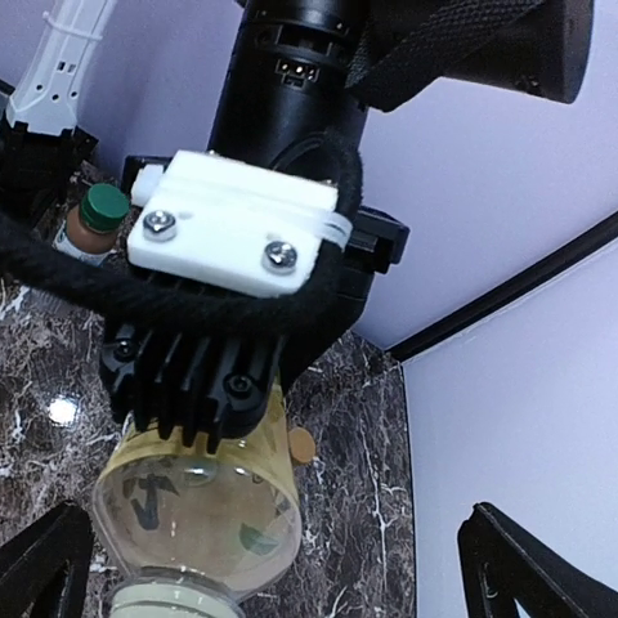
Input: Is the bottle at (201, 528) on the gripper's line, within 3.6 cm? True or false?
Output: True.
